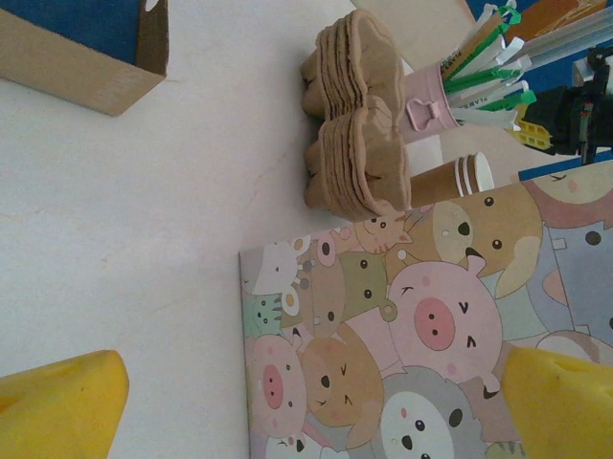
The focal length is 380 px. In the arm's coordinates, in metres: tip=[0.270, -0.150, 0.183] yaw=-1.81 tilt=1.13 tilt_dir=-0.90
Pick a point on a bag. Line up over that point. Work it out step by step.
Bag: pixel (432, 326)
Where the gripper would land: (52, 367)
Offset right in the picture ≈ 0.119 m
Offset up in the picture ≈ 0.020 m
Picture right, in the arm's axes = (cos(yaw), sin(yaw)) = (cos(-1.81), sin(-1.81)) = (-0.237, -0.972)
Picture up, in the arm's axes = (-sin(yaw), cos(yaw)) = (0.972, -0.237)
Move = offset right × picture right + offset up × picture up = 0.119 × (-0.237, -0.972) + 0.020 × (0.972, -0.237) = (-0.009, -0.120) m
Goal = tip + move = (0.270, -0.150) + (-0.009, -0.120) = (0.261, -0.270) m
Length of the move = √((-0.009)² + (-0.120)²) = 0.120 m
Lined up before moving (within 0.02 m)? 0.120 ≥ 0.02, so no
